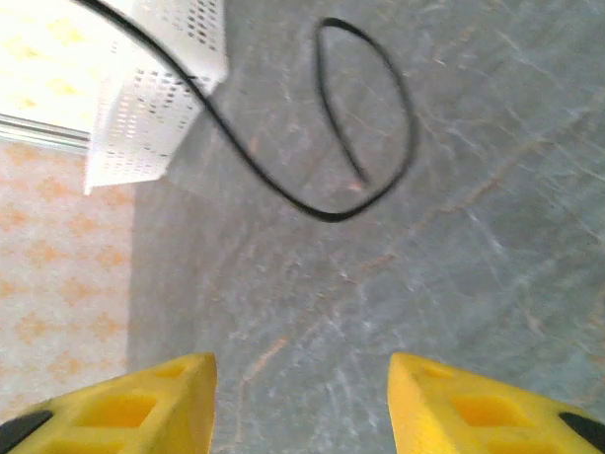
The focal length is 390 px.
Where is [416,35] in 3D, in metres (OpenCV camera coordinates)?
(0.057, -0.095, 0.190)

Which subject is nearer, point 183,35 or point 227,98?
point 183,35

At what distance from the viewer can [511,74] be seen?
14.7 cm

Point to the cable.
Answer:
(413, 130)

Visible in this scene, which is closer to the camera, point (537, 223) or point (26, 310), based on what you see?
point (537, 223)

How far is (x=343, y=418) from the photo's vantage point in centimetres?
20.5

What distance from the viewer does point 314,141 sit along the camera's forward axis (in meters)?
0.258

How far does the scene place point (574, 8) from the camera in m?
0.131

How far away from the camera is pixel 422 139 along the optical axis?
180 mm

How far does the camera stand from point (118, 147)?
47.6 cm

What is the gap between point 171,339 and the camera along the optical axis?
1.592 feet

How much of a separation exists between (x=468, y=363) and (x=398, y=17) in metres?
0.173

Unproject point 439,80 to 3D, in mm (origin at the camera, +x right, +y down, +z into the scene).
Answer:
(63, -67, 175)

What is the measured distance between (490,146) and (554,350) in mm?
77

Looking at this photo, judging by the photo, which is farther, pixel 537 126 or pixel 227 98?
pixel 227 98

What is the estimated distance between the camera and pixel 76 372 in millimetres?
723

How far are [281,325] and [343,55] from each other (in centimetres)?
18.2

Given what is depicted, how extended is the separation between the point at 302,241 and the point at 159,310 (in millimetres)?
371
